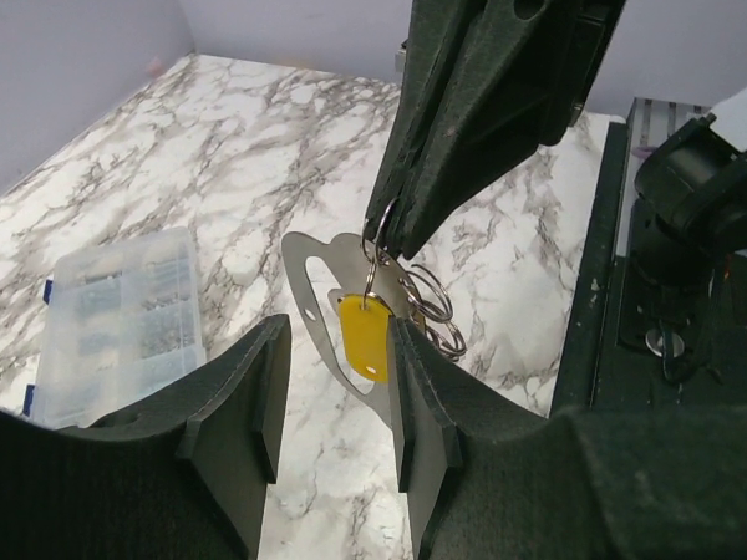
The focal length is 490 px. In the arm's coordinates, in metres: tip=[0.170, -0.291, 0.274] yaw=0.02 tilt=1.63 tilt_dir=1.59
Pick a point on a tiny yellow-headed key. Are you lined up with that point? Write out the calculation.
Tiny yellow-headed key: at (362, 316)
Spot straight below the gripper: (379, 548)
Offset right in the image ≈ 0.006 m (measured in the arm's xy plane; from this camera angle, the point appears left of the landing spot)
Offset up in the image ≈ 0.019 m
Image right, in the arm's axes = (cos(yaw), sin(yaw)) = (cos(0.02), sin(0.02)) = (1.000, 0.020)
Image up, in the arm's axes = (-sin(yaw), cos(yaw)) = (-0.020, 1.000)
Move = offset right × image right + offset up × image up = 0.006 × (1.000, 0.020) + 0.019 × (-0.020, 1.000) = (0.006, 0.019) m
Target = tip + move = (0.170, -0.291) + (0.006, 0.019) = (0.176, -0.272) m
Distance to move = √(0.006² + 0.019²) = 0.01992 m
Lined up (within 0.02 m)? 0.01992 < 0.02, so yes
